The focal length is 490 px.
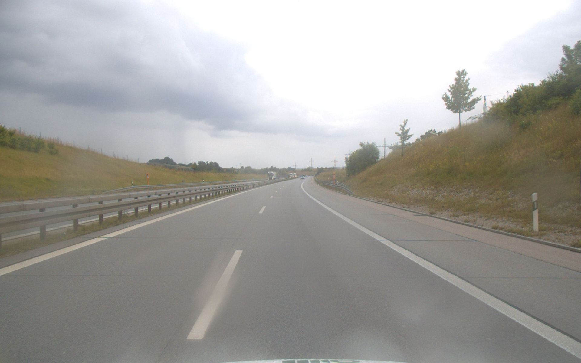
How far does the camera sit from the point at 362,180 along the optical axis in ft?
220

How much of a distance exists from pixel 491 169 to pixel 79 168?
54693mm

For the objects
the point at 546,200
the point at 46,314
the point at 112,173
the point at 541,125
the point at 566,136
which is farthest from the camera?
the point at 112,173

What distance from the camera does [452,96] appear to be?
5091cm

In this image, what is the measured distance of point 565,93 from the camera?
32.5 meters

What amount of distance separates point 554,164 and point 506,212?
12.5ft

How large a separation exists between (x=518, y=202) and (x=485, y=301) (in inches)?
536

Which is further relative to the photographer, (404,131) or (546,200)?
(404,131)

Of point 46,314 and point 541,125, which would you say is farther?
point 541,125

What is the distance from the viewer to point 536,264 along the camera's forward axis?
9130 mm

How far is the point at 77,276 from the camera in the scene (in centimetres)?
762

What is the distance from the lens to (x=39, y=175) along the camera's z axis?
49.5 m

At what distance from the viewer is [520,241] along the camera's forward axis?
40.8 ft

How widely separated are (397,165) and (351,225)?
41.3m

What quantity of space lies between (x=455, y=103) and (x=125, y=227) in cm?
4250

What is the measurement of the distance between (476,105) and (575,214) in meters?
36.6

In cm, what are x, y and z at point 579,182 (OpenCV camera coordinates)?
(963, 13, 1654)

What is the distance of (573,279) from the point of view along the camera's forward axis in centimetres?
776

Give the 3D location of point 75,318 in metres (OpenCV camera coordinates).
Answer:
(-2.40, 1.45, 5.33)

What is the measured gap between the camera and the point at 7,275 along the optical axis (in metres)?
7.68

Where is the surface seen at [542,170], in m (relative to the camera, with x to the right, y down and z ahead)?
(10.11, -0.33, 19.99)

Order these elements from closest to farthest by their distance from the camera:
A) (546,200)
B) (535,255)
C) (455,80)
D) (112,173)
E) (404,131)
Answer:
(535,255) < (546,200) < (455,80) < (404,131) < (112,173)

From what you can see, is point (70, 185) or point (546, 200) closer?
point (546, 200)
